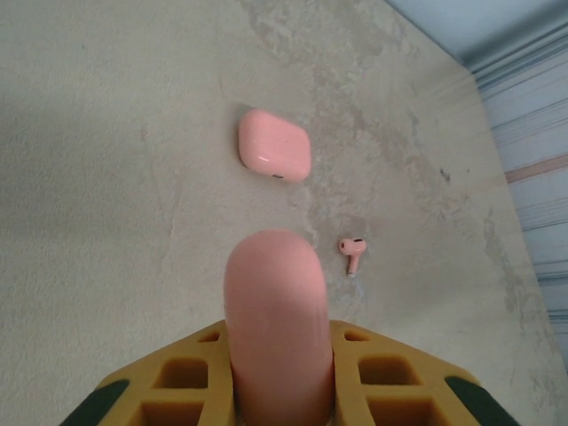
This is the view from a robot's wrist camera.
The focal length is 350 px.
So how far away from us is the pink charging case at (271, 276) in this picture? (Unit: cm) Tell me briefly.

It's roughly 6.6 cm from the lens.

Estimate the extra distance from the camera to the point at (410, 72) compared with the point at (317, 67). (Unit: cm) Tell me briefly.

Depth difference is 16.7 cm.

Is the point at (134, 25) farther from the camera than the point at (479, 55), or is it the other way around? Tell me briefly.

That's the point at (479, 55).

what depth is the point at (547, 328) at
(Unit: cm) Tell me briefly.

Roughly 61.4 cm.

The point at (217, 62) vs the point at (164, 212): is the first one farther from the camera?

yes

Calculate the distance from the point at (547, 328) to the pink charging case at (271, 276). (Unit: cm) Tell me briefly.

75.6 cm or so.

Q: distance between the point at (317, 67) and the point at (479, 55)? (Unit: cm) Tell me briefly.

My estimate is 67.3 cm.

